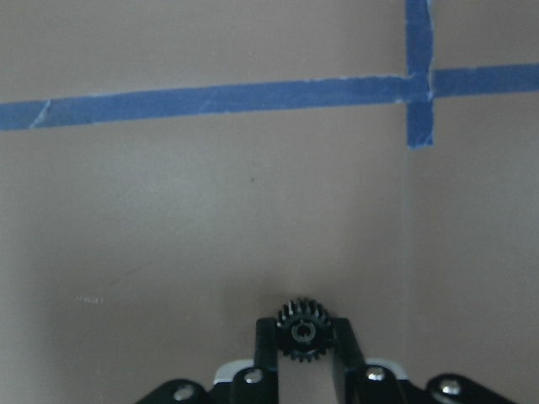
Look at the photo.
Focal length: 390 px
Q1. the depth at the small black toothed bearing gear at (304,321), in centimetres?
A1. 14.8 centimetres

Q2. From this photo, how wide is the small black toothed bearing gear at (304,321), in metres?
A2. 0.021 metres

